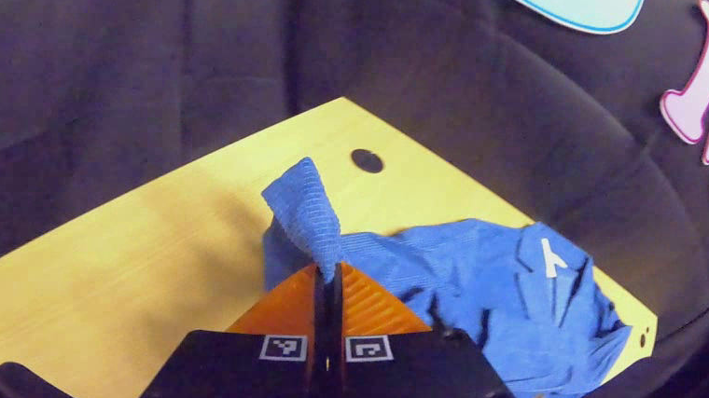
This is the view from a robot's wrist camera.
Query: Where along the depth axis is the point at [280, 55], counting from the camera in metres? Roughly is fine.
Result: 0.52
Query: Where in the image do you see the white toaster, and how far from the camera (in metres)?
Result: not in frame
Query: Point to the blue shirt, then give the depth in metres.
Result: [504, 285], 0.33 m
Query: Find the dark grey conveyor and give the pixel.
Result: not visible
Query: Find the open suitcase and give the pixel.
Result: not visible
